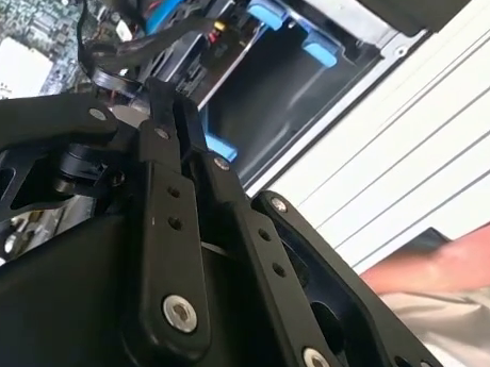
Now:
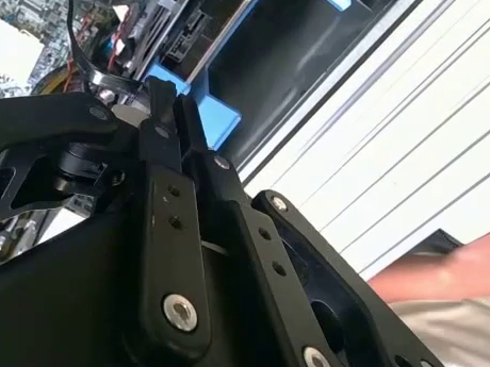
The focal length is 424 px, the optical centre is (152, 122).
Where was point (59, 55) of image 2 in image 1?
[66, 72]
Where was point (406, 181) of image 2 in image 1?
[395, 188]
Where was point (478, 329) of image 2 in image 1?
[462, 318]
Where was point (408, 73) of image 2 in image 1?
[399, 91]
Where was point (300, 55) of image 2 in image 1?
[293, 93]
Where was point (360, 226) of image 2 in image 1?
[351, 228]
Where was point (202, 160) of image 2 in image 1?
on the gripper
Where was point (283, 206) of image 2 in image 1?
on the gripper
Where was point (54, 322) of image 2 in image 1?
on the gripper
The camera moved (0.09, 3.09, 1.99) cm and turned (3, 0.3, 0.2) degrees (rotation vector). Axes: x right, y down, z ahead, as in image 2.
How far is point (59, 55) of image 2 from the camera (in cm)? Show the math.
Same point in image 1: (66, 72)
Lens distortion: small
Without the rotation = (66, 72) rotated by (-3, -0.3, -0.2) degrees = (64, 95)
Disparity in y = 95 - 55 = 40 px
Pixels from centre = 95 - 122 = -27 px
Depth = (focal length * move down - pixels from centre * move ahead) / disparity = (424 * 3.09 - (-27) * 1.99) / 40 = (1310.16 - (-53.73)) / 40 = 1363.89 / 40 = 34.1 cm
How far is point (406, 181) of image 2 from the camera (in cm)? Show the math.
Same point in image 1: (395, 188)
Lens distortion: small
Without the rotation = (395, 188) rotated by (-3, -0.3, -0.2) degrees = (395, 210)
Disparity in y = 210 - 181 = 29 px
Pixels from centre = 210 - 122 = 88 px
Depth = (focal length * move down - pixels from centre * move ahead) / disparity = (424 * 3.09 - 88 * 1.99) / 29 = (1310.16 - 175.12) / 29 = 1135.04 / 29 = 39.1 cm
